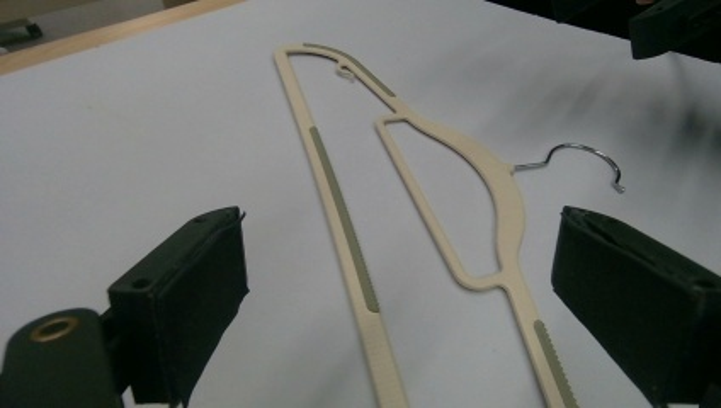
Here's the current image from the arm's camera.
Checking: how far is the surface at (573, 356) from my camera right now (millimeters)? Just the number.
166
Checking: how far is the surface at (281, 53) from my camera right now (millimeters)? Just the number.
344
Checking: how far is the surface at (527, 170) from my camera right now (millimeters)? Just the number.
251
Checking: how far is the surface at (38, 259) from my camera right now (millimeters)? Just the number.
190
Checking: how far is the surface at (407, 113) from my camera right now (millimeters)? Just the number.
288
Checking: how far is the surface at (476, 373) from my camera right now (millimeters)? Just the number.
159
